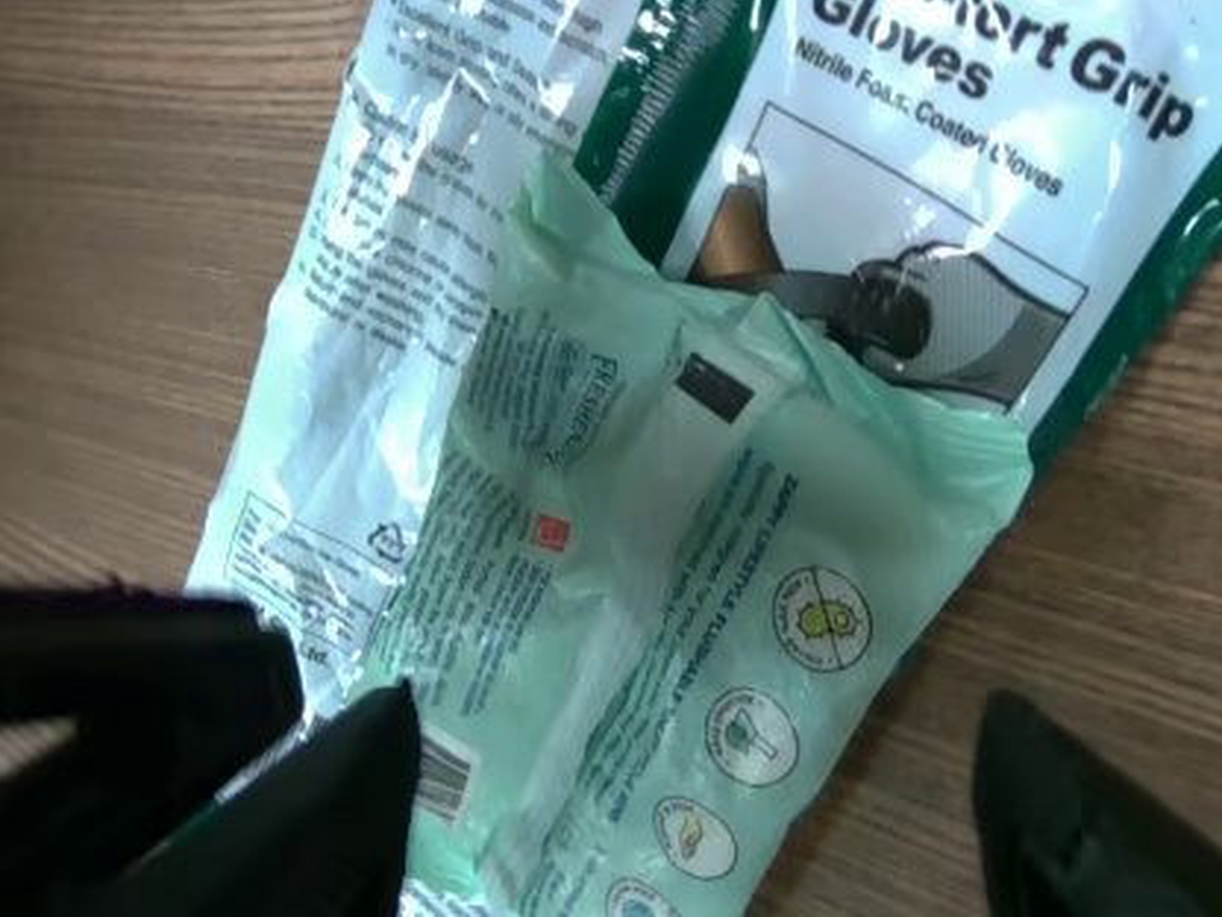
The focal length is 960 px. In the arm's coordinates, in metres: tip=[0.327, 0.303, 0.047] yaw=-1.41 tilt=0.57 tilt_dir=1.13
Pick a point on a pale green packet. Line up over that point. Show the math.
Pale green packet: at (721, 509)
Spot straight below the gripper: (798, 641)
Error right in the image ≈ -0.011 m
Error up in the image ≈ 0.016 m
Image right, in the arm's axes = (cos(yaw), sin(yaw)) = (cos(-1.41), sin(-1.41)) = (0.160, -0.987)
Image up, in the arm's axes = (-sin(yaw), cos(yaw)) = (0.987, 0.160)
Move = error right · image right + error up · image up = -0.011 · (0.160, -0.987) + 0.016 · (0.987, 0.160) = (0.014, 0.013) m
New position = tip + move = (0.327, 0.303) + (0.014, 0.013) = (0.341, 0.316) m
Distance to move = √(0.014² + 0.013²) = 0.019 m
Lined up before the move (within 0.02 m)? 0.019 < 0.02, so yes
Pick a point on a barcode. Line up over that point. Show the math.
Barcode: at (447, 759)
Spot straight below the gripper: (798, 641)
Error right in the image ≈ -0.060 m
Error up in the image ≈ -0.032 m
Image right, in the arm's axes = (cos(yaw), sin(yaw)) = (cos(-1.41), sin(-1.41)) = (0.160, -0.987)
Image up, in the arm's axes = (-sin(yaw), cos(yaw)) = (0.987, 0.160)
Move = error right · image right + error up · image up = -0.060 · (0.160, -0.987) + (-0.032) · (0.987, 0.160) = (-0.041, 0.054) m
New position = tip + move = (0.327, 0.303) + (-0.041, 0.054) = (0.286, 0.357) m
Distance to move = √((-0.041)² + 0.054²) = 0.068 m
Lined up before the move (within 0.02 m)? 0.068 ≥ 0.02, so no
